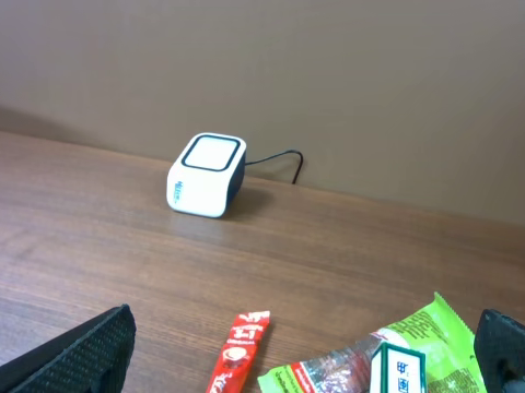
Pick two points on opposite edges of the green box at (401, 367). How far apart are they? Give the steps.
Physical size ≈ 3.6 cm
Edge pixels: (371, 367), (424, 367)
Size in the image = 424 − 371 = 53 px
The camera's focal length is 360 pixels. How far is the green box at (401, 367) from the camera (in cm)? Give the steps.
Distance = focal length × physical size / size in the image = 360 × 3.6 / 53 = 24.5 cm
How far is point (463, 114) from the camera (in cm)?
54.3
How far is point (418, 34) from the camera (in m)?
0.510
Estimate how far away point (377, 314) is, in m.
0.366
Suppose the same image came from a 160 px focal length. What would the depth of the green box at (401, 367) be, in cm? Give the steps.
Distance = focal length × physical size / size in the image = 160 × 3.6 / 53 = 10.9 cm
